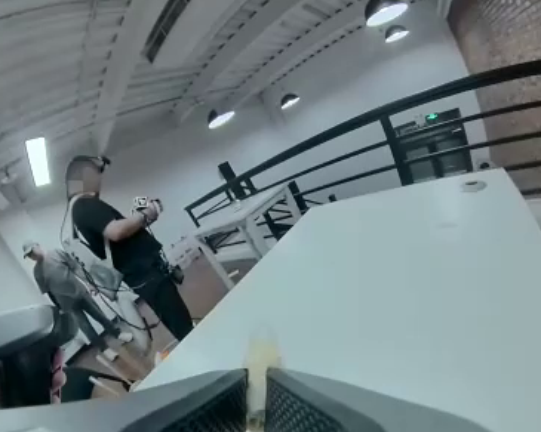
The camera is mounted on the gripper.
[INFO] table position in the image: <426, 287>
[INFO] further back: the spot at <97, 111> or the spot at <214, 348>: The spot at <97, 111>
